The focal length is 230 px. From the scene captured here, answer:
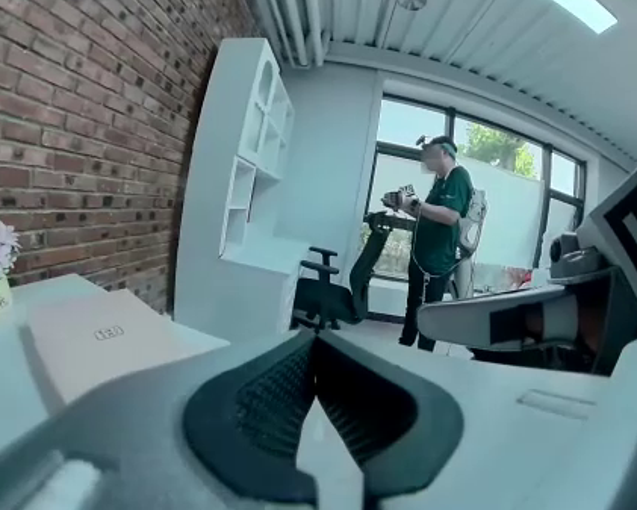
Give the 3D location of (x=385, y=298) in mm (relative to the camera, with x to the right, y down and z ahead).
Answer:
(734, 495, 2499)

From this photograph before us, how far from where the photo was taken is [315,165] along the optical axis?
6.938 ft

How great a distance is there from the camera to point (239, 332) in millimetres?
1116

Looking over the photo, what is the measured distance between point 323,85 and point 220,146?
1687 millimetres

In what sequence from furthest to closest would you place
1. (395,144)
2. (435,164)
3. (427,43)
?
(395,144) → (427,43) → (435,164)

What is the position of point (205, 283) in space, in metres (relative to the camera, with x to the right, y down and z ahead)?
(-0.563, 0.155, 1.075)

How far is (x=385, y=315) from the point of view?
2534mm

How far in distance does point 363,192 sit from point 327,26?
1.762m

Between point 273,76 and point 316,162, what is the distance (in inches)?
42.51

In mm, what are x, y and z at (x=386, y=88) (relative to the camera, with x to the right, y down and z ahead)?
(808, -1888, 2154)

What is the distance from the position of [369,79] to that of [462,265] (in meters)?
2.059

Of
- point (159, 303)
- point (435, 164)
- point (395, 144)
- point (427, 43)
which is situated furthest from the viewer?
point (395, 144)

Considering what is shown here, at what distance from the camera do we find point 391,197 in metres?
1.358

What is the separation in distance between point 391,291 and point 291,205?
1.424 meters

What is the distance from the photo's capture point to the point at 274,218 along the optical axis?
6.483 ft

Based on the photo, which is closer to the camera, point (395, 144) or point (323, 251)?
point (323, 251)

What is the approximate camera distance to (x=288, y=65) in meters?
1.907

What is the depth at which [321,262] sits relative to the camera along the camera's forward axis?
80.12 inches

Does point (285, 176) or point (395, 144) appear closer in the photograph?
point (285, 176)

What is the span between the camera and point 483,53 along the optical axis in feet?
4.843

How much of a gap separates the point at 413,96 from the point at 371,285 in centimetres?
226.6

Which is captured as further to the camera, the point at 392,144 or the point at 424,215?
the point at 392,144

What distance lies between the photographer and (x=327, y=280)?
4.714 feet
